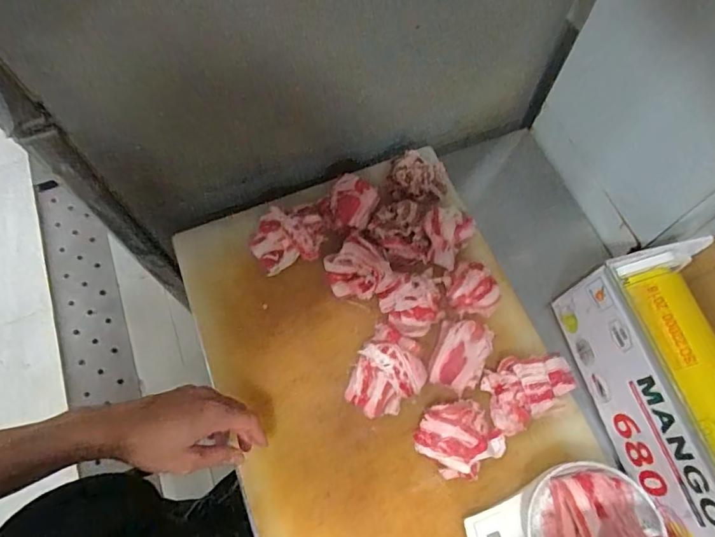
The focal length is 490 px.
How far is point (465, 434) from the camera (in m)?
0.54
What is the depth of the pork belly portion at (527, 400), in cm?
58.3
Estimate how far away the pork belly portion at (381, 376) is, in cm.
59.0
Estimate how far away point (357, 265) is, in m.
0.62
